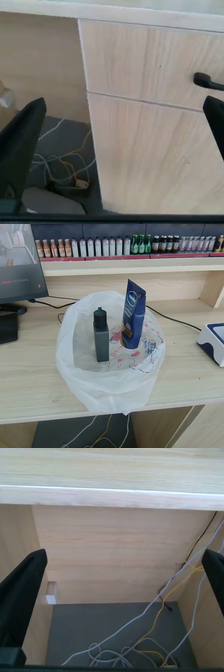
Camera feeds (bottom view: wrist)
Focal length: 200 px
Are the camera and the tabletop at [98, 473] separated by more than 54 centimeters?
Options: Yes | No
No
From the camera, how far is pixel [2, 543]?
Options: 46.8 centimeters | 67.4 centimeters
46.8 centimeters
Quick one: depth of pixel [25, 514]?
Options: 60.3 centimeters | 94.6 centimeters
60.3 centimeters
What's the spatial distance between the tabletop at [98, 473] and pixel [25, 514]?
Options: 45.5 centimeters | 24.2 centimeters
45.5 centimeters
Give me the depth of pixel [109, 611].
Options: 108.6 centimeters | 179.5 centimeters
108.6 centimeters
I'd like the distance from the camera to pixel [116, 567].
Options: 145.0 centimeters | 91.8 centimeters
91.8 centimeters
Please tell me the depth of pixel [56, 552] as seen from the camera.
Options: 38.0 centimeters | 81.3 centimeters
81.3 centimeters
Which is the more faraway one, pixel [81, 502] or pixel [208, 537]?
Options: pixel [81, 502] | pixel [208, 537]
pixel [208, 537]
